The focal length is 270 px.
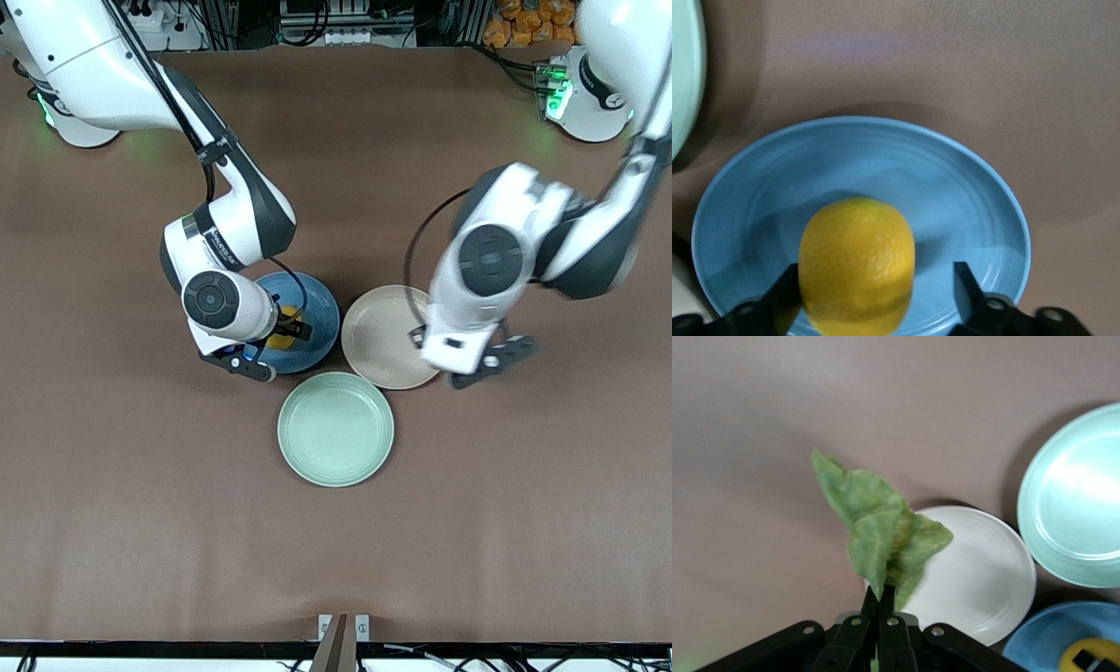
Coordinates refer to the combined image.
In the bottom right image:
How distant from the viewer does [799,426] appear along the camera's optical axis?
313 mm

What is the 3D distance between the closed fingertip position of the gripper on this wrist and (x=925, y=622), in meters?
0.214

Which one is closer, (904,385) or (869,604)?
(869,604)

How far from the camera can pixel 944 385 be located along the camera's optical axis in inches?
11.29

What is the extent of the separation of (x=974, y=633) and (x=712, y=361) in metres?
0.449

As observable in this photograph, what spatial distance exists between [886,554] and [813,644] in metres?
0.052

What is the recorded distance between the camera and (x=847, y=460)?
31.8 cm

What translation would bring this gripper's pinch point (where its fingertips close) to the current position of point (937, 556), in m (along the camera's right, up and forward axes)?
(0.057, 0.003, 0.163)

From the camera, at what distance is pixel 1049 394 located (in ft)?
0.916

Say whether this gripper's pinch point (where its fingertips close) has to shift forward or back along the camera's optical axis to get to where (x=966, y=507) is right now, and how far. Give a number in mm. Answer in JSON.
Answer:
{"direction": "forward", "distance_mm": 131}

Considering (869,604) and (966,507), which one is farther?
(966,507)

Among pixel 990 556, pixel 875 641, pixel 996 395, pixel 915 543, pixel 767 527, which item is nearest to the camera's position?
pixel 875 641

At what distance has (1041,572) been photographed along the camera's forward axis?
1.085 ft

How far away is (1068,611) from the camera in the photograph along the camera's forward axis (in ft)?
1.074

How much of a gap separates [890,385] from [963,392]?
0.079 meters

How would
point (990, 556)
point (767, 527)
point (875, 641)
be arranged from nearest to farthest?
1. point (875, 641)
2. point (990, 556)
3. point (767, 527)

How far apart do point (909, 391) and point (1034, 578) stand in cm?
25.1

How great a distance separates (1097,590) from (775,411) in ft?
1.446

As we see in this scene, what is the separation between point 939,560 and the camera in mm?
328

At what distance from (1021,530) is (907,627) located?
0.213 meters

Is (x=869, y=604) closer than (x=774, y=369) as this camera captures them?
Yes

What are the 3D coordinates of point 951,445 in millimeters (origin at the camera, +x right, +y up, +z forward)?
(59, 68, 303)

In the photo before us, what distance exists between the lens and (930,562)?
330mm

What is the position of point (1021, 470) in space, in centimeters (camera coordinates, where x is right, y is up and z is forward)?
(13.7, 4.1, 30.2)

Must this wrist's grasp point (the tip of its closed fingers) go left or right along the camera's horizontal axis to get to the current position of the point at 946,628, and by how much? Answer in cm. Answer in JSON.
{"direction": "right", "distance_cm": 3.1}

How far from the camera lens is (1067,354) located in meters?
0.268

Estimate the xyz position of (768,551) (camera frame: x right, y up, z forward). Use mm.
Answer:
(-173, -59, 361)
